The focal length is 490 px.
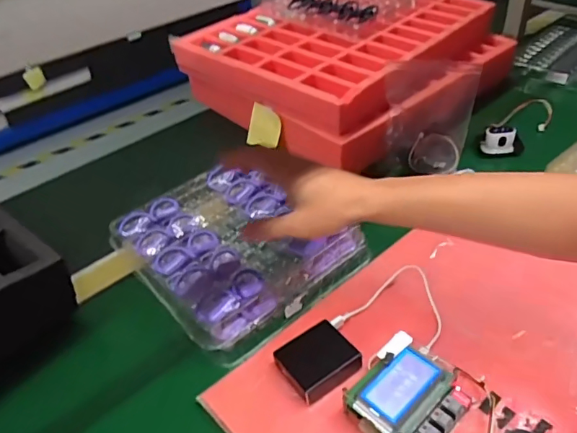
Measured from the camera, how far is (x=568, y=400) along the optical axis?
0.474 metres

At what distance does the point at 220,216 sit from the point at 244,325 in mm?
180

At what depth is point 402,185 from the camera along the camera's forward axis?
1.539 feet

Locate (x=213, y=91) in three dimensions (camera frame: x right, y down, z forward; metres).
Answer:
(-0.147, -0.245, 0.962)

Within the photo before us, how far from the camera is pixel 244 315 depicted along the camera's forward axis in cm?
57.3

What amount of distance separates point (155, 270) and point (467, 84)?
1.722ft

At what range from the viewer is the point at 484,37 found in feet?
3.079

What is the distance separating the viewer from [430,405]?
452 mm

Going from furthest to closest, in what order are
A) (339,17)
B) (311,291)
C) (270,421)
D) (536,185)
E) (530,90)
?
1. (530,90)
2. (339,17)
3. (311,291)
4. (270,421)
5. (536,185)

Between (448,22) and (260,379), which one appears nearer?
(260,379)

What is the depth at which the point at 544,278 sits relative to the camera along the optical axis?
0.587 m

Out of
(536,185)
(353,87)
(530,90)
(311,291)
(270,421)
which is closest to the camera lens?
(536,185)

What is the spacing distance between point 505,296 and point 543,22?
3.236 feet

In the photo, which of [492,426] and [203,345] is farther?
[203,345]

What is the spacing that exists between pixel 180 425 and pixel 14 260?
304mm

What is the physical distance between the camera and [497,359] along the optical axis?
0.519m

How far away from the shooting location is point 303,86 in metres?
0.765

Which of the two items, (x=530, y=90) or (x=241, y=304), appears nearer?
(x=241, y=304)

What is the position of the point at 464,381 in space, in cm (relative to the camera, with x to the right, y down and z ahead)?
(18.5, 17.3, 50.0)

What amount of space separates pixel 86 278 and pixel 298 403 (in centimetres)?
33.2

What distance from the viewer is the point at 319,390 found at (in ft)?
1.687

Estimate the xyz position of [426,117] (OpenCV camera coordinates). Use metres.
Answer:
(0.224, -0.160, 0.776)

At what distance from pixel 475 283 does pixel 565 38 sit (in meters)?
0.816
